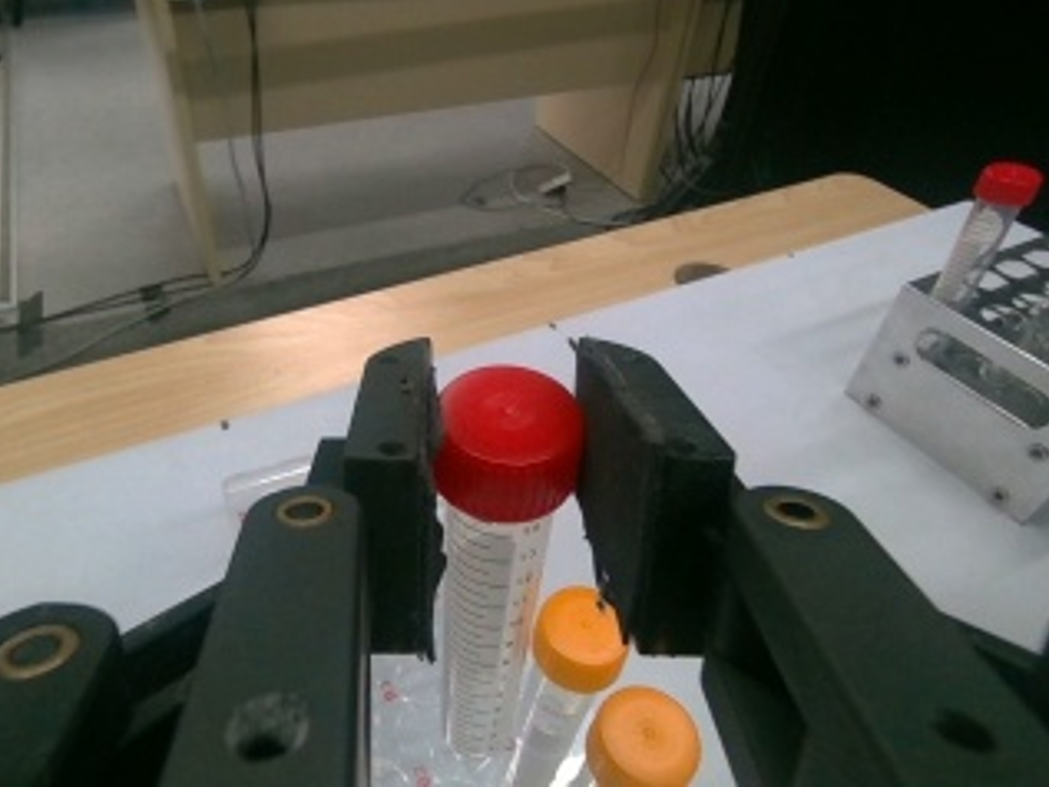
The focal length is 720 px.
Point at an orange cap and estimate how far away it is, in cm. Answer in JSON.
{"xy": [643, 739], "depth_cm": 14.0}
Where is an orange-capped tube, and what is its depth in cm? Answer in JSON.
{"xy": [577, 646], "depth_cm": 15.4}
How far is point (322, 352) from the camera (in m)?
0.445
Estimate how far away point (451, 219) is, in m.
1.892
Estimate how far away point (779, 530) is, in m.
0.068
